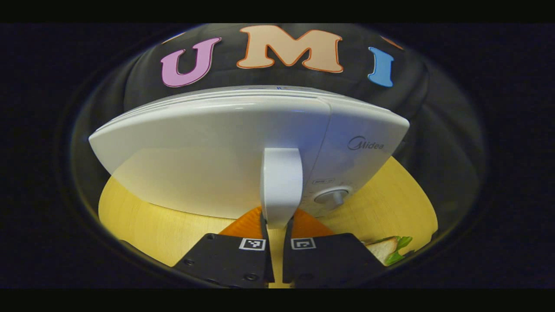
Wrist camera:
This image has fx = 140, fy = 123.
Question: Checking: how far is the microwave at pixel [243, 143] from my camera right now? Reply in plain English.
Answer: About 85 millimetres.

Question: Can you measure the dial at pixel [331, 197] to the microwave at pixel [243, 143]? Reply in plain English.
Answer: approx 110 millimetres

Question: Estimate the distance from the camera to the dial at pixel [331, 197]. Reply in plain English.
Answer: About 134 millimetres.

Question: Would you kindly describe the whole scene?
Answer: A white microwave with a handle and a dial sits on a light wooden surface, and the two gripper fingers are positioned by its handle. Behind it, large colorful letters are displayed on a dark background. Something with green leafy parts is partly visible at the lower right.

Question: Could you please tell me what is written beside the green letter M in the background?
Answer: The M is actually orange-tan; U and I are beside it.

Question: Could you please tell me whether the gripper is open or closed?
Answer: The gripper is slightly open, with a narrow gap between its fingers.

